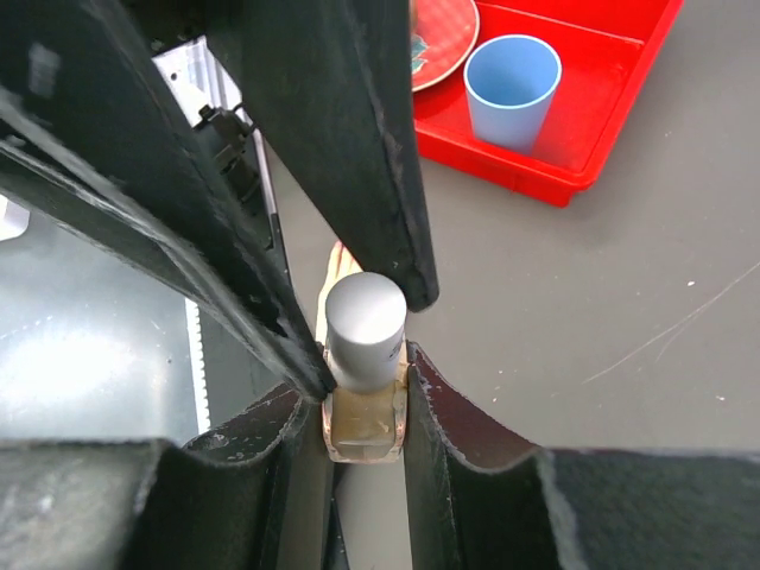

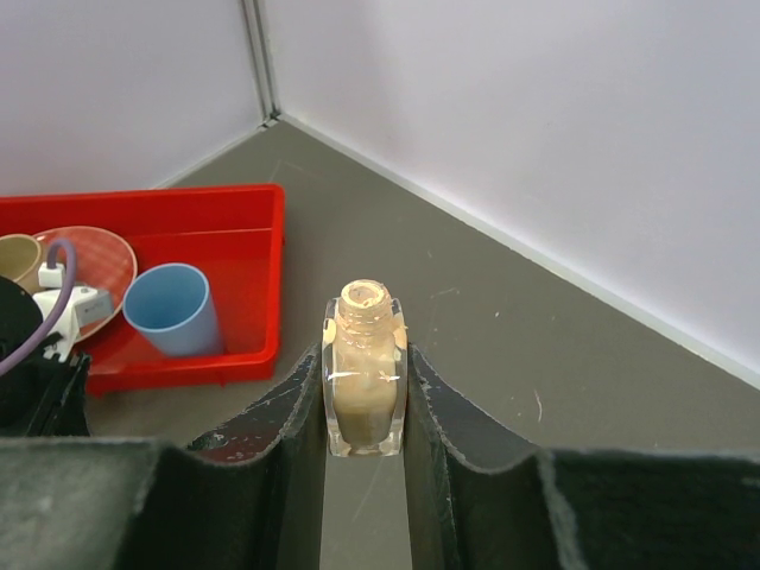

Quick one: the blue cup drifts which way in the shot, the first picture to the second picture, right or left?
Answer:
left
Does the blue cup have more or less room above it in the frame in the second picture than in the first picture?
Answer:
more
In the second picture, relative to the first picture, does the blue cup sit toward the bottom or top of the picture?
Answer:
bottom
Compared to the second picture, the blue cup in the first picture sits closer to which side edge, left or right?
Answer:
right
